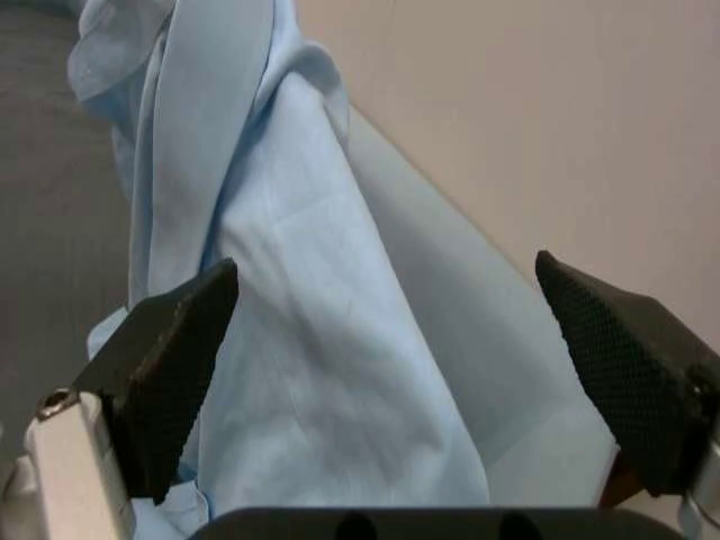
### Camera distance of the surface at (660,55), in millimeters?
468 millimeters

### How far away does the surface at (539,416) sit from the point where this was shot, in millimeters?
631 millimeters

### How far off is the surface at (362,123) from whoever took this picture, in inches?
29.4 inches

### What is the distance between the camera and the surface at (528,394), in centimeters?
63.3 centimeters

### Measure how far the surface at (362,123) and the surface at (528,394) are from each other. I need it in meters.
0.497 meters

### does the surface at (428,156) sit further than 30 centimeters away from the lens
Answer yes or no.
yes

